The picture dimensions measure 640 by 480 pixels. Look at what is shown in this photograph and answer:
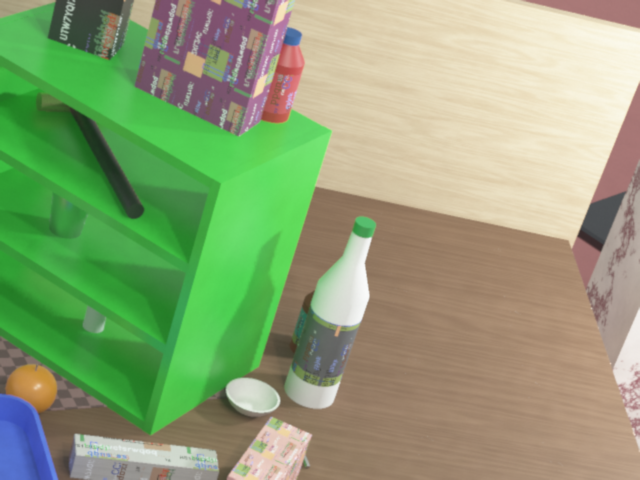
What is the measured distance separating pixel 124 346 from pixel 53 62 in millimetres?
439

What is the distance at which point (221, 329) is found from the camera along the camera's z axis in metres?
2.489

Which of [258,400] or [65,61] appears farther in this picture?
[258,400]

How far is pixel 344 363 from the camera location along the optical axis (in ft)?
8.536

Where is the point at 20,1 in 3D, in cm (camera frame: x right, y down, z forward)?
(-49.9, -39.8, 298.8)

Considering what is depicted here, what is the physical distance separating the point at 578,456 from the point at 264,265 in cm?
58.4

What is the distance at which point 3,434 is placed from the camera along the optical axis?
237.3 centimetres

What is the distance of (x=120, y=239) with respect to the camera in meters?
2.592

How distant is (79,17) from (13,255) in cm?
34.3

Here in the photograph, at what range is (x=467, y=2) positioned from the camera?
119.51 inches

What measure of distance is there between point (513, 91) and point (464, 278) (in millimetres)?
343

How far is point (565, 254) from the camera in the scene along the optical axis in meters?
3.243

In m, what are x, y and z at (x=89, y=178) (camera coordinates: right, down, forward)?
(-0.315, -0.084, 2.450)

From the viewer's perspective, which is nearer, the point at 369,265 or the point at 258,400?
the point at 258,400

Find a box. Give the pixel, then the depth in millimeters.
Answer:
(138, 460), 2345 millimeters

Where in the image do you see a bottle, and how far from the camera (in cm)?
(331, 324), 254.7 cm

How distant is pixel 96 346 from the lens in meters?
2.580

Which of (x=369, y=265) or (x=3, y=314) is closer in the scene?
(x=3, y=314)

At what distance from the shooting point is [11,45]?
243.1 centimetres
